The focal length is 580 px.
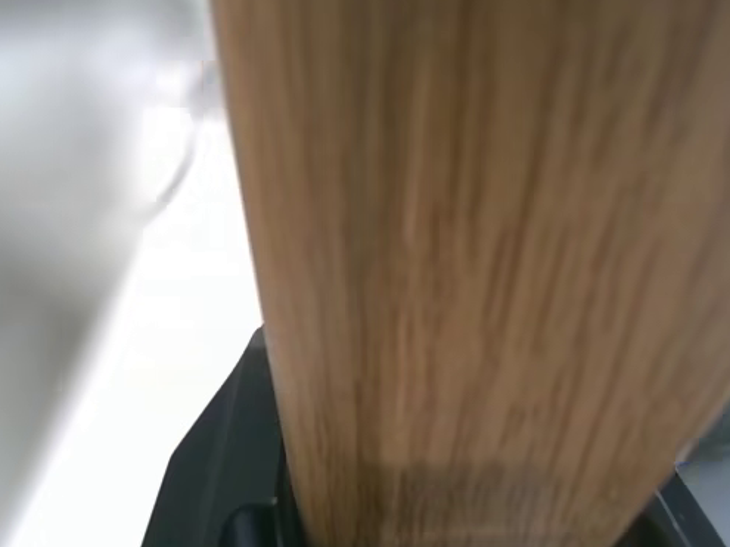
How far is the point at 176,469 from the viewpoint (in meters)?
0.06

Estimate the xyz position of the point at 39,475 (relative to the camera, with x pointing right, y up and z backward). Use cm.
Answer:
(-11.8, -7.3, -20.4)

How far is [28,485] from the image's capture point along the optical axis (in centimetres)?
19.9

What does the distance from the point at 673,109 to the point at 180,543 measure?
0.05 metres

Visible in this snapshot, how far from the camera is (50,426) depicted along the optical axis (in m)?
0.21

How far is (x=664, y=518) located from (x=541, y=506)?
0.01 meters

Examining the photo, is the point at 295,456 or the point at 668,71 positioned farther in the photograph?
the point at 295,456

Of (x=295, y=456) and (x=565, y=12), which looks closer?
(x=565, y=12)

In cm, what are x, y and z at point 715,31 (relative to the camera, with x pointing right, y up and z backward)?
(1.8, 1.3, -3.1)

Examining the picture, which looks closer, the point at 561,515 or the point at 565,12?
the point at 565,12

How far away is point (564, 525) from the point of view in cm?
5.5

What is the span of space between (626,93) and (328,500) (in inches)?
1.68

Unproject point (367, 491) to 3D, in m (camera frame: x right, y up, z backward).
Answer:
(0.000, -0.020, -0.053)

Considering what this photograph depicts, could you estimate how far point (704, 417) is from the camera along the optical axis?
5.1 cm

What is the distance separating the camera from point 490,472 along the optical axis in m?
0.05

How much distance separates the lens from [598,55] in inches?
1.22

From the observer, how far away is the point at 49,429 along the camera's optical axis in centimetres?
21.3

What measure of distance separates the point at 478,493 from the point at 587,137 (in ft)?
0.11

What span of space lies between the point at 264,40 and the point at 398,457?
1.37 inches

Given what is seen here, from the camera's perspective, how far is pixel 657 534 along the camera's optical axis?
5.6 centimetres
